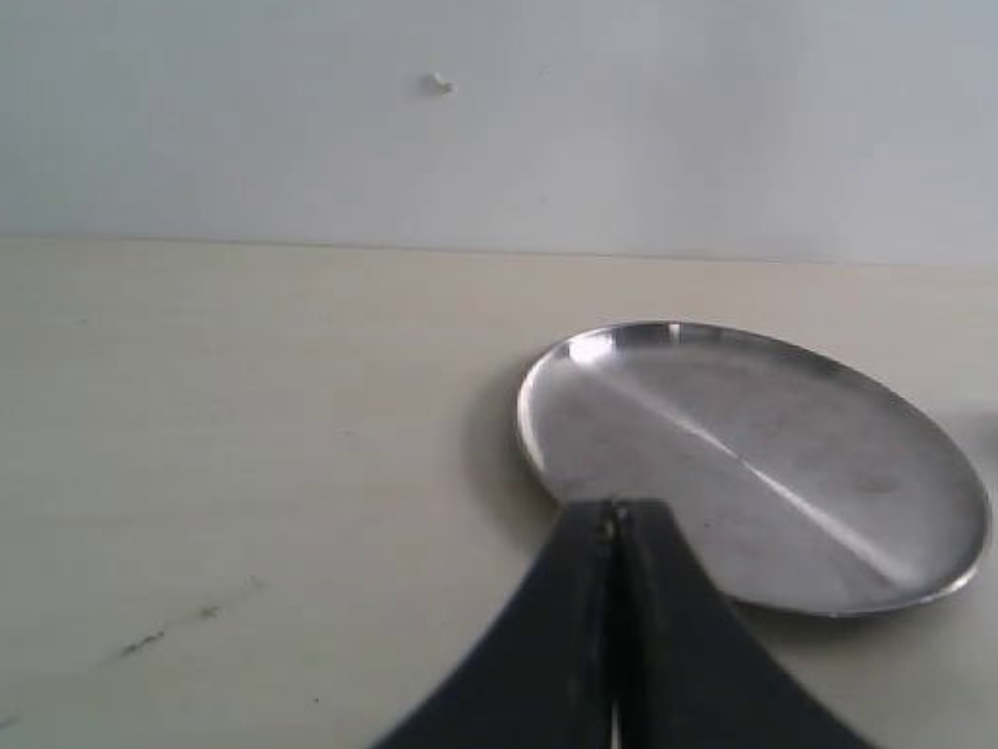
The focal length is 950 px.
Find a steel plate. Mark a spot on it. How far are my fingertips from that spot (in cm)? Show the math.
Where the fingertips would meet: at (622, 569), depth: about 12.0 cm
Steel plate: at (819, 495), depth: about 51.1 cm
Ahead = object depth - fingertip depth = 51.1 - 12.0 = 39.1 cm
Right of the fingertips: about 11.1 cm
Down from the fingertips: about 6.4 cm
Distance = sqrt(ahead^2 + right^2 + down^2) = sqrt(39.1^2 + 11.1^2 + 6.4^2) = 41.1 cm
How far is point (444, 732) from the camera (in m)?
0.069
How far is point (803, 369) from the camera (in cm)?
62.7
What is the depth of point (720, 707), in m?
0.073
